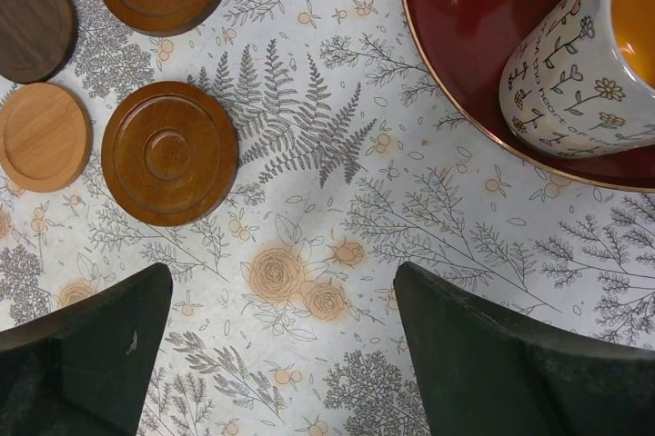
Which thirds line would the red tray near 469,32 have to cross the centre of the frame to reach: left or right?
Left

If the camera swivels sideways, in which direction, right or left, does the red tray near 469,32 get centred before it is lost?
Right

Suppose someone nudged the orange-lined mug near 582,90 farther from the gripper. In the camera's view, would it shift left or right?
Right

